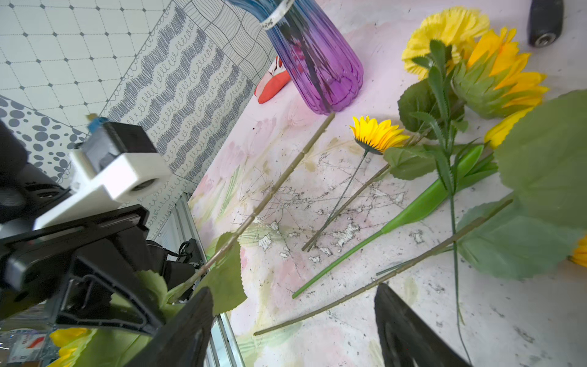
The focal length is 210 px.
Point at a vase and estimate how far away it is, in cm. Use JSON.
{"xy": [315, 51], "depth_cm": 27.5}
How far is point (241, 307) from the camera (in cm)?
32.8
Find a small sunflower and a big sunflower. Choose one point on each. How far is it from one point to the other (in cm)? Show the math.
Small sunflower: pixel (376, 136), depth: about 24.6 cm
Big sunflower: pixel (498, 90), depth: about 17.7 cm
Difference in the image plane: about 8.1 cm
Depth difference = 24.6 - 17.7 = 6.9 cm
Distance = sqrt(difference in the image plane^2 + depth difference^2) = sqrt(8.1^2 + 6.9^2) = 10.6 cm
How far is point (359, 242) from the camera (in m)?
0.251
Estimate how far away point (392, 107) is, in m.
0.292
